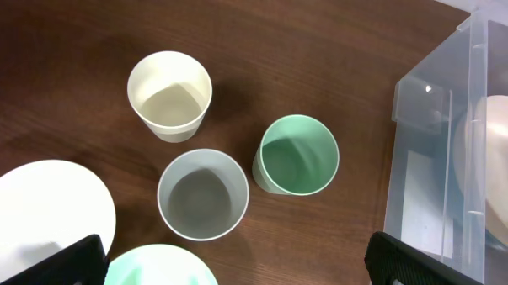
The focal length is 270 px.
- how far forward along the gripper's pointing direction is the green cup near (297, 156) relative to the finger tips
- 22.0 centimetres.
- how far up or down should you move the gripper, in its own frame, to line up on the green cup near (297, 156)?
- Down: 7.6 centimetres.
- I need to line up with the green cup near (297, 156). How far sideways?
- Right: 7.0 centimetres.
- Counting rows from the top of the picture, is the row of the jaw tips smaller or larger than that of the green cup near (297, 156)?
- Larger.
